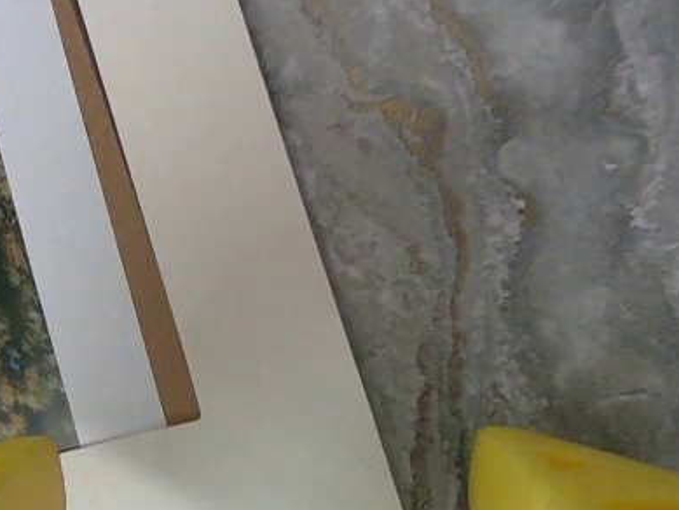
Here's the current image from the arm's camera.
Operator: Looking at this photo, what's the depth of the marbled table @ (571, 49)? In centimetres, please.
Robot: The marbled table @ (571, 49) appears at a camera distance of 9.3 cm.
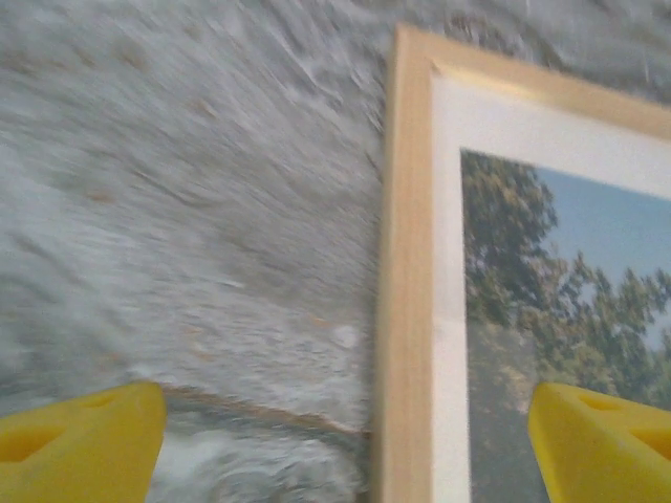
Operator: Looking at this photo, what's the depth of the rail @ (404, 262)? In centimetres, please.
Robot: The rail @ (404, 262) appears at a camera distance of 19.7 cm.
